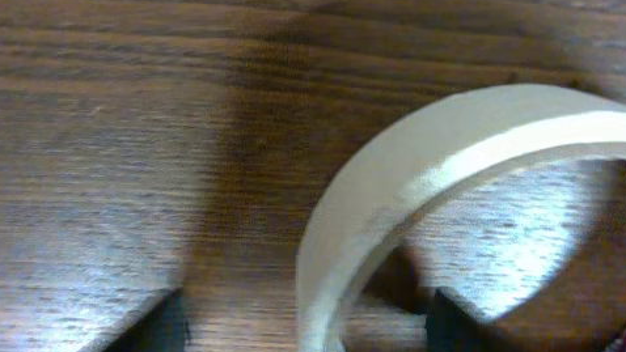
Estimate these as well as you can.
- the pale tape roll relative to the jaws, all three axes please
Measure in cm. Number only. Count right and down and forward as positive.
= [+2.7, -4.9, -1.5]
